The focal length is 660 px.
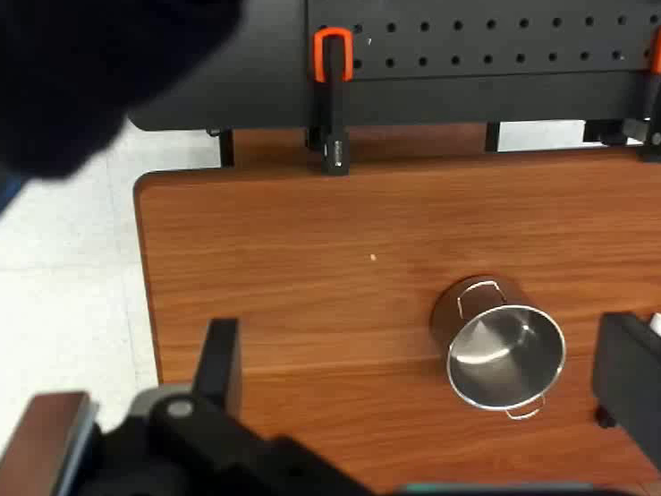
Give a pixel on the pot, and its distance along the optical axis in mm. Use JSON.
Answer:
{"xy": [506, 361], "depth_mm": 594}

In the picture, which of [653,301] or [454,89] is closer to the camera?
[454,89]

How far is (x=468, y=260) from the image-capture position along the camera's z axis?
0.571 metres

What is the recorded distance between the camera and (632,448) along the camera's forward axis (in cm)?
67.5

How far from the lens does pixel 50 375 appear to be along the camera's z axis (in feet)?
4.772

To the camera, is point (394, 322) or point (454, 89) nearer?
point (454, 89)

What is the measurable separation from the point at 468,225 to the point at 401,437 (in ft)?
0.729

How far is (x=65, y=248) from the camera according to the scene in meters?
1.347

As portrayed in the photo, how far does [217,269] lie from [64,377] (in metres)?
1.081

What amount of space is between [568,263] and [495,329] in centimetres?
8.5

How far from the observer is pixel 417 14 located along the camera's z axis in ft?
1.631

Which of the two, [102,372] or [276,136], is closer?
[276,136]

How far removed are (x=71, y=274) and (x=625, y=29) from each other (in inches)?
46.22

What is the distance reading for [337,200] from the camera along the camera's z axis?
0.536m

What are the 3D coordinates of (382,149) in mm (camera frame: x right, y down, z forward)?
(45, -86, 573)

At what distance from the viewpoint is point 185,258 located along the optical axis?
21.22 inches

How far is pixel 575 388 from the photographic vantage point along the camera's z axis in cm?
63.7

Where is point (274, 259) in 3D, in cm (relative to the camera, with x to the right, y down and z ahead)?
(-4.8, 1.0, 54.9)

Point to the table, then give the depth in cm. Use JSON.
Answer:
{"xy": [315, 235], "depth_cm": 54.6}
